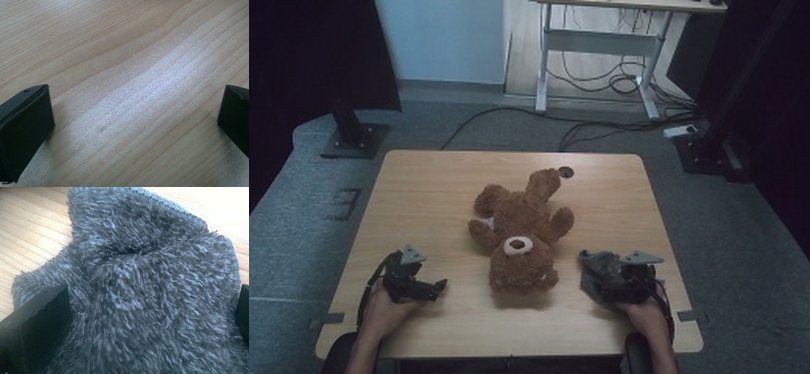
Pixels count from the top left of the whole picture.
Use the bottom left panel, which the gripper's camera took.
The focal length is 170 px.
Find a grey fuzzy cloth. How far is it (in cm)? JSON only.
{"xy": [144, 288], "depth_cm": 8.5}
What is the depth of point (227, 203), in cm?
14.0
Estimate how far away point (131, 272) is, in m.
0.085
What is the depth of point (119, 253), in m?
0.095
